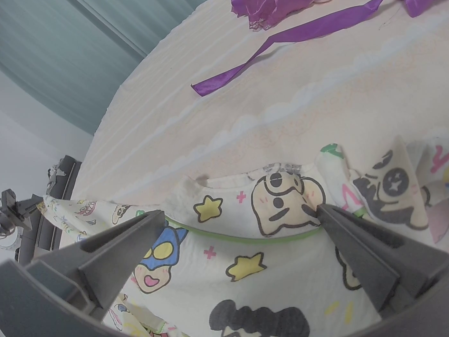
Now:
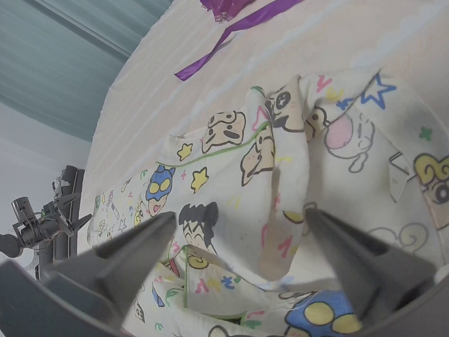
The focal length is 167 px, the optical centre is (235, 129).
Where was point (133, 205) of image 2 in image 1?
hidden
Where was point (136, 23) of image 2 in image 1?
[157, 24]
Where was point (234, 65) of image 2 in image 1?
[279, 89]
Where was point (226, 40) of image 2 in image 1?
[266, 52]
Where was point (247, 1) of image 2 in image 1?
[293, 10]
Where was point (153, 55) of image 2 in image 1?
[169, 59]
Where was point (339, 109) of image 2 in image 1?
[447, 194]
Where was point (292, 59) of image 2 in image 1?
[374, 97]
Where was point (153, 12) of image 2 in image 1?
[174, 16]
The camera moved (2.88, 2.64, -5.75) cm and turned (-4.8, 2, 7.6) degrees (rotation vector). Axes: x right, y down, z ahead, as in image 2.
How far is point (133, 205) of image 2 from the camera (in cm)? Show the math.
In image 1: hidden, so can't triangulate
Depth ≈ 21.9 cm
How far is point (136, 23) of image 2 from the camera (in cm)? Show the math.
In image 1: (157, 24)
Lens distortion: too large to triangulate
Depth ≈ 115.0 cm
